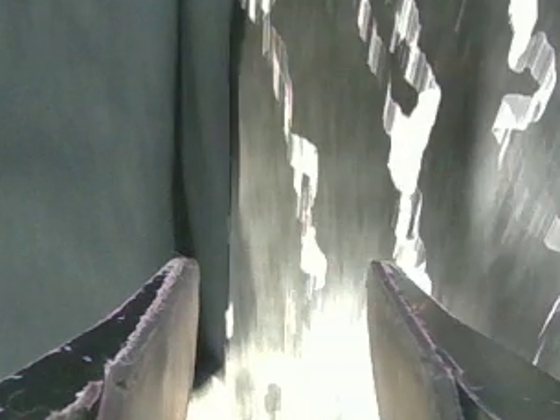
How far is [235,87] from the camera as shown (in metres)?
0.248

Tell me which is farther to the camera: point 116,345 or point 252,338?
point 252,338

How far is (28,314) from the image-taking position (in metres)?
0.256

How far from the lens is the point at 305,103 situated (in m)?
0.245

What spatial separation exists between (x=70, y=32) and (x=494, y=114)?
147 millimetres

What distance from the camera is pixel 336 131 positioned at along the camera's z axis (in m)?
0.245

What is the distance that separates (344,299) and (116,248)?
0.082m

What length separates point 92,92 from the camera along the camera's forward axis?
0.248m

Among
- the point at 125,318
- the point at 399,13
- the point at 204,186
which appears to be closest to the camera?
the point at 125,318

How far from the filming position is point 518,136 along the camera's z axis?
0.775 feet

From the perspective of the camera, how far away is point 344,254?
255mm

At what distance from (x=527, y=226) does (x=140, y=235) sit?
0.132 meters

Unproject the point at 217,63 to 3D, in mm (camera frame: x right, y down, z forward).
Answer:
(-21, -50, 244)

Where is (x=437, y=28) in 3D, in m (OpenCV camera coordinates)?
(0.052, -0.060, 0.233)

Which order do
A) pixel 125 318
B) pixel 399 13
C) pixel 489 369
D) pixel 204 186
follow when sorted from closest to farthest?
pixel 489 369 → pixel 125 318 → pixel 399 13 → pixel 204 186

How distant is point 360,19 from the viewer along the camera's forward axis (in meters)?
0.236

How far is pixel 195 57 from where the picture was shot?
0.245 meters

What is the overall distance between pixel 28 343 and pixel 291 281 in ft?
0.315

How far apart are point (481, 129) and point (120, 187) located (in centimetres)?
12.4

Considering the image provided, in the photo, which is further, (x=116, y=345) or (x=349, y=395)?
(x=349, y=395)

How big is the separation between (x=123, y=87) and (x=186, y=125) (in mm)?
25

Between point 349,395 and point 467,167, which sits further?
point 349,395

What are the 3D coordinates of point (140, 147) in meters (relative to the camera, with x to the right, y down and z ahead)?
(-0.048, -0.022, 0.248)
